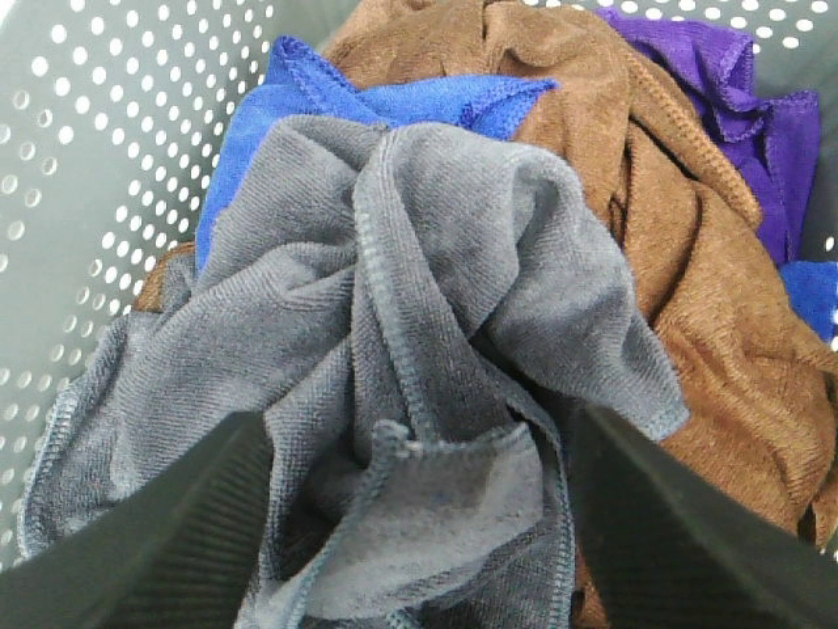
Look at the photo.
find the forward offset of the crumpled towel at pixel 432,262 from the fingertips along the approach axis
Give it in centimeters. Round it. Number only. 7
